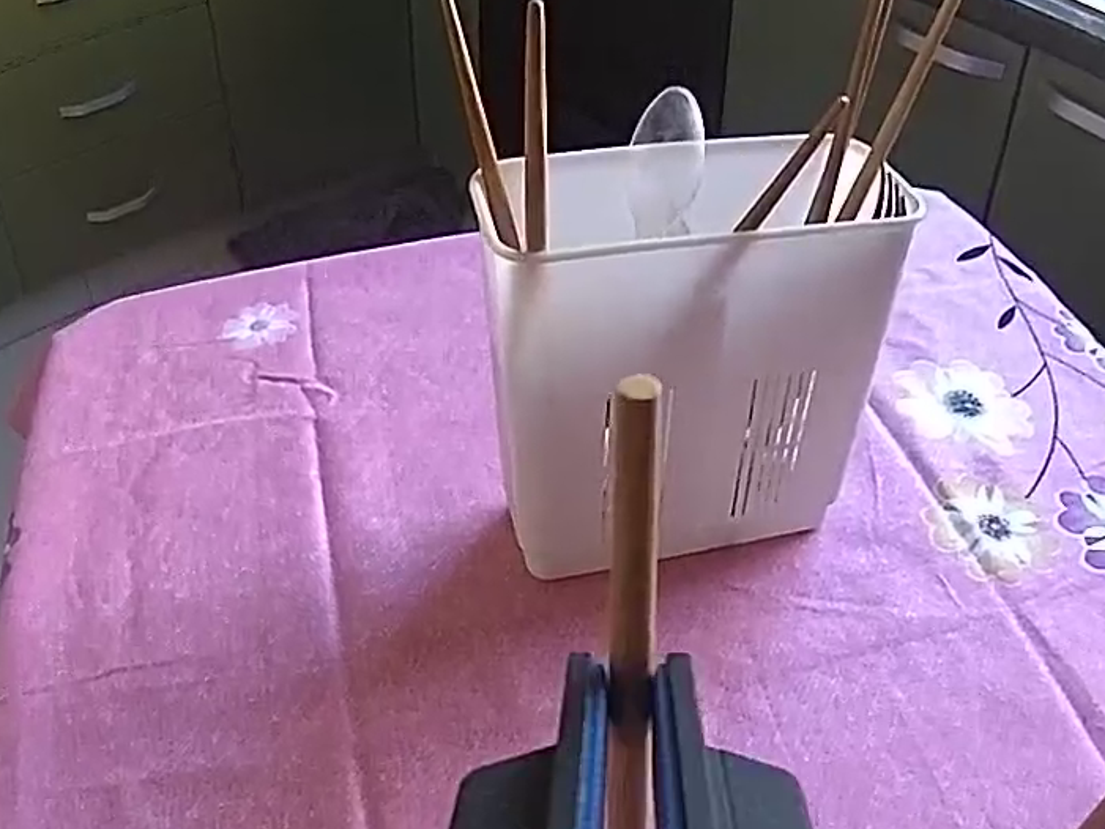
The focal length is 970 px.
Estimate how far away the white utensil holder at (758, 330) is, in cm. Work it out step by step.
True size ≈ 13.8 cm
Edge pixels: (493, 373), (885, 330)
Apparent size = √((885 − 493)² + (373 − 330)²) = 394 px
Depth = focal length × true size ÷ apparent size = 970 × 13.8 ÷ 394 = 34.0 cm
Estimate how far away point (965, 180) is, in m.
0.933
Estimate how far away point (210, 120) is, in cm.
164.3
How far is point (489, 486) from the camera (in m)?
0.427
